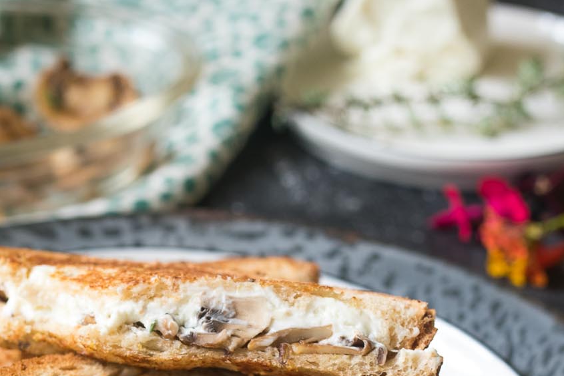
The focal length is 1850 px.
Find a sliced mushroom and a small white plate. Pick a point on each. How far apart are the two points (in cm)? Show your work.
Sliced mushroom: pixel (79, 95), depth ≈ 62.7 cm
Small white plate: pixel (473, 148), depth ≈ 59.7 cm
Offset in the image plane ≈ 13.1 cm
Depth offset = 62.7 − 59.7 = 3.0 cm
Total distance = √(offset in the image plane² + depth offset²) = √(13.1² + 3.0²) = 13.4 cm
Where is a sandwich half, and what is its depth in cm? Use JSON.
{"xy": [201, 322], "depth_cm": 43.5}
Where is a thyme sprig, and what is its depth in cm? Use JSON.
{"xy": [505, 110], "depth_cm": 61.1}
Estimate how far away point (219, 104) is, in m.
0.611
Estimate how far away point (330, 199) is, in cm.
60.1
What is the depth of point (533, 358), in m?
0.496
